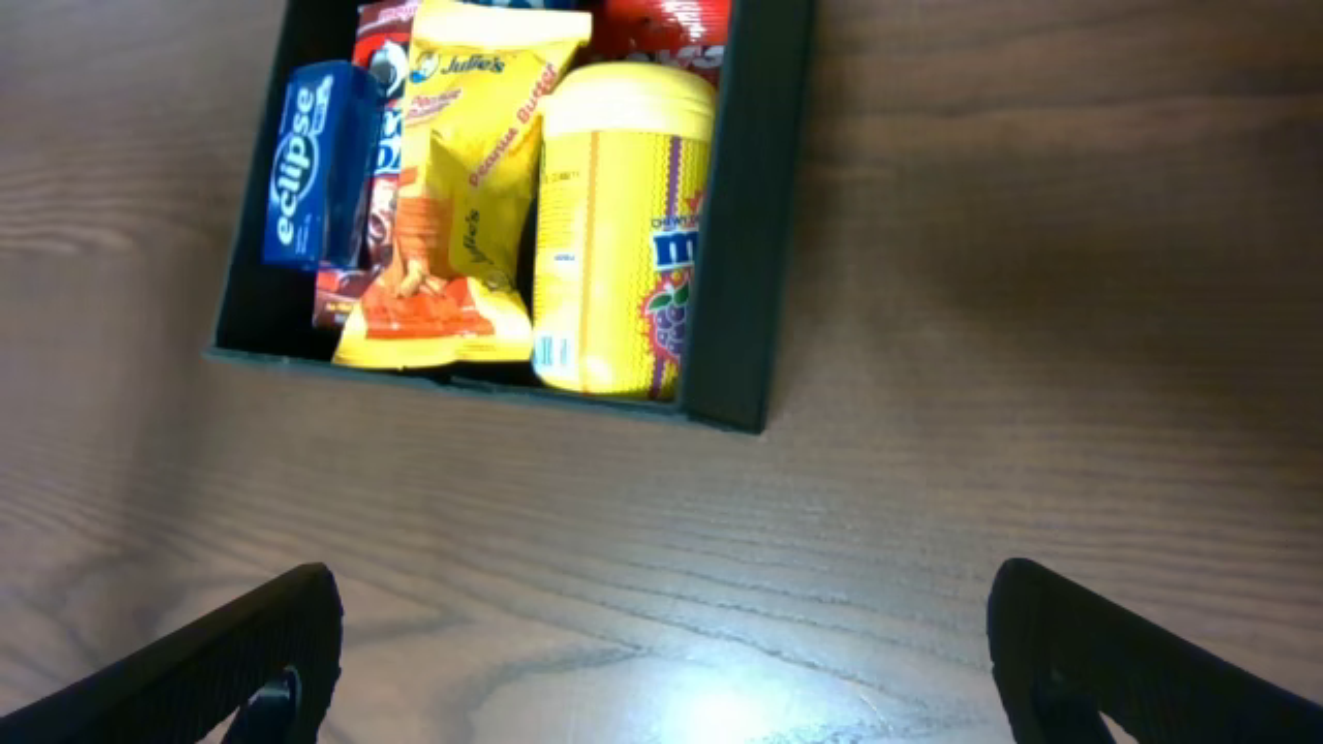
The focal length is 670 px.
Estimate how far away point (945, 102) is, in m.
0.239
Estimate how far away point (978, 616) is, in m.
0.210
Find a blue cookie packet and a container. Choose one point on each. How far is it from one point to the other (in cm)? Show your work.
Blue cookie packet: at (323, 162), depth ~ 25.1 cm
Container: at (269, 333), depth ~ 26.9 cm
Offset across the image ~ 7.1 cm
Depth offset = 26.9 - 25.1 = 1.8 cm
Total distance = sqrt(offset across the image**2 + depth offset**2) = sqrt(7.1**2 + 1.8**2) = 7.3 cm
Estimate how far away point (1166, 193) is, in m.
0.208
